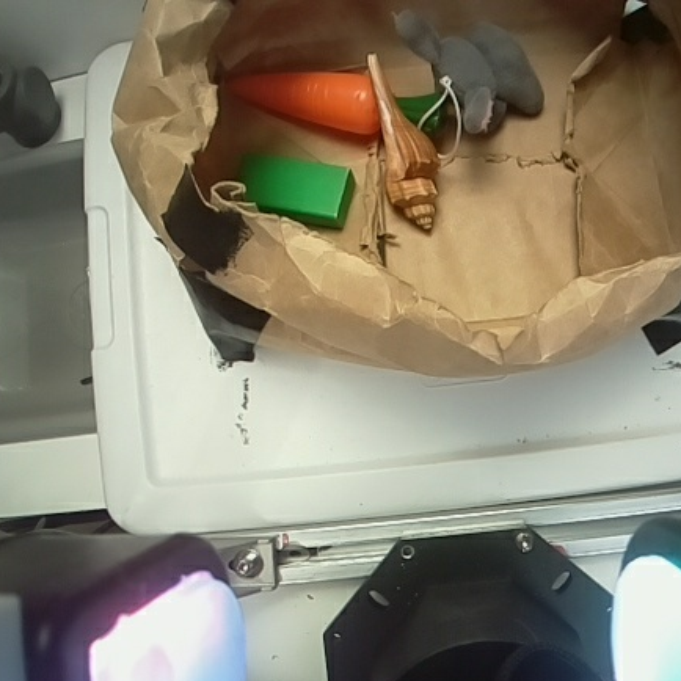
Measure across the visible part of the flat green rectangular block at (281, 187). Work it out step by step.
True span ≈ 6.1 cm
Edge pixels: (240, 180), (350, 199)
Apparent span = sqrt((350 - 240)^2 + (199 - 180)^2) = 112 px
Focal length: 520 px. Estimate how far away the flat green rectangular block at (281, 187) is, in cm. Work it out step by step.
Distance from the camera = focal length * true span / apparent span = 520 * 6.1 / 112 = 28.3 cm
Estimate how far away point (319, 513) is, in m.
0.28
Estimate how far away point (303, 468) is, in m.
0.28
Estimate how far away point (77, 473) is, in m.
0.30
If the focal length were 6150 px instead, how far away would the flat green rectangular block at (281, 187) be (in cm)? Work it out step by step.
Distance from the camera = focal length * true span / apparent span = 6150 * 6.1 / 112 = 335.0 cm
